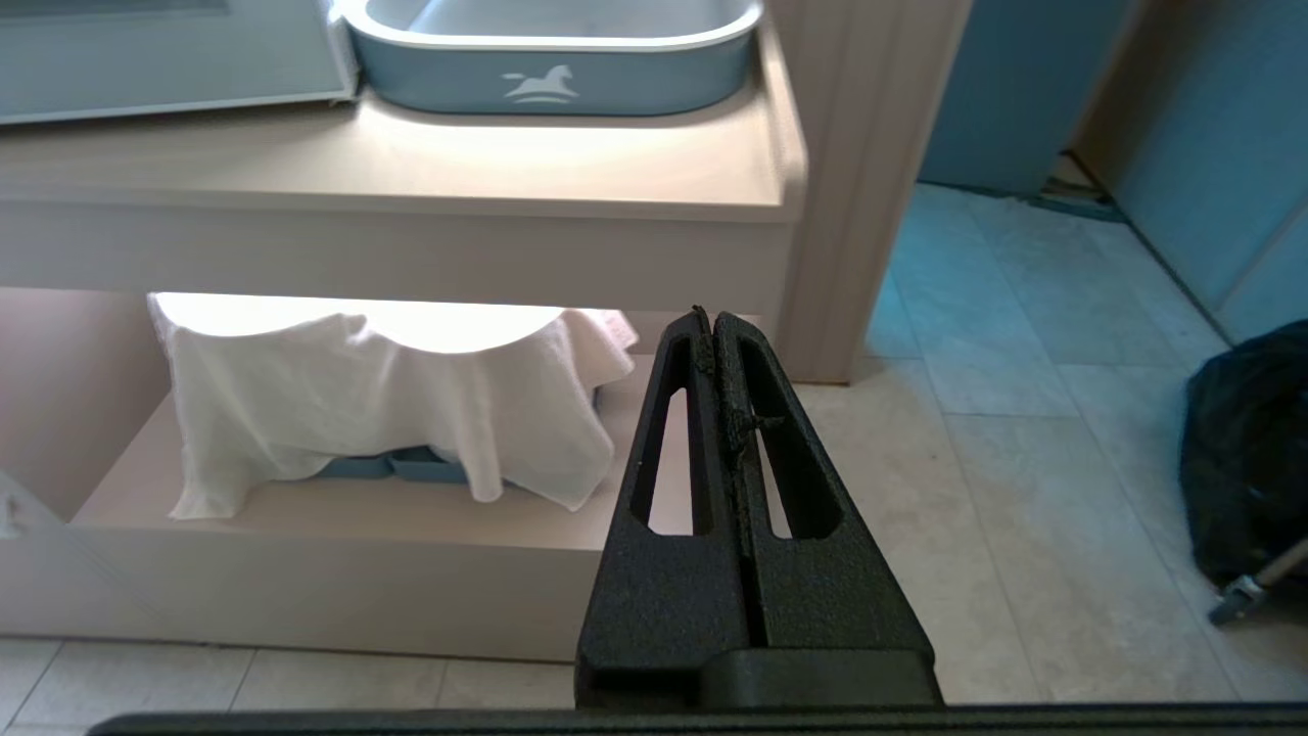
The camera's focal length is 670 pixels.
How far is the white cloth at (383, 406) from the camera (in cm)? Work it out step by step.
Physical size ≈ 49.3 cm
Opposite edges: (177, 406), (592, 406)
Size in pixels = 592 - 177 = 415 px
Distance from the camera = focal length · physical size / size in pixels = 670 · 49.3 / 415 = 79.6 cm
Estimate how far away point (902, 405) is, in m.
1.50
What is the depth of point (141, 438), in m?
0.92
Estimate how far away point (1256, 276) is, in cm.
160.9
